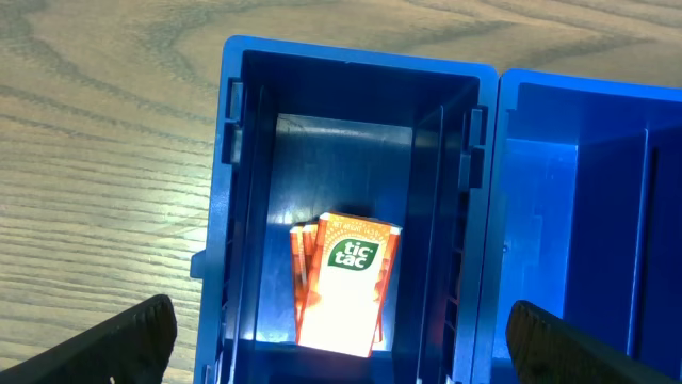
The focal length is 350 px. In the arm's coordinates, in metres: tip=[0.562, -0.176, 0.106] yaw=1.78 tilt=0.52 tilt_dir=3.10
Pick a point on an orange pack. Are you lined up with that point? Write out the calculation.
Orange pack: at (356, 241)
Where the gripper would land: (323, 278)
Error right in the picture ≈ 0.014 m
Error up in the picture ≈ 0.017 m
Picture right, in the arm's axes = (cos(yaw), sin(yaw)) = (cos(1.78), sin(1.78)) = (-0.208, 0.978)
Picture up, in the arm's axes = (-sin(yaw), cos(yaw)) = (-0.978, -0.208)
Move = error right * picture right + error up * picture up = 0.014 * (-0.208, 0.978) + 0.017 * (-0.978, -0.208) = (-0.020, 0.010) m
New position = tip + move = (0.562, -0.176) + (-0.020, 0.010) = (0.542, -0.166) m
Distance to move = sqrt((-0.020)^2 + 0.010^2) = 0.022 m
Lined up (within 0.02 m)? 0.022 >= 0.02, so no
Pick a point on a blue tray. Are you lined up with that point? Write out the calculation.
Blue tray: at (531, 201)
Where the gripper would land: (323, 278)
Error right in the picture ≈ 0.123 m
Error up in the picture ≈ 0.037 m
Picture right, in the arm's axes = (cos(yaw), sin(yaw)) = (cos(1.78), sin(1.78)) = (-0.208, 0.978)
Picture up, in the arm's axes = (-sin(yaw), cos(yaw)) = (-0.978, -0.208)
Move = error right * picture right + error up * picture up = 0.123 * (-0.208, 0.978) + 0.037 * (-0.978, -0.208) = (-0.062, 0.113) m
New position = tip + move = (0.562, -0.176) + (-0.062, 0.113) = (0.500, -0.063) m
Distance to move = sqrt((-0.062)^2 + 0.113^2) = 0.129 m
Lined up (within 0.02 m)? 0.129 >= 0.02, so no
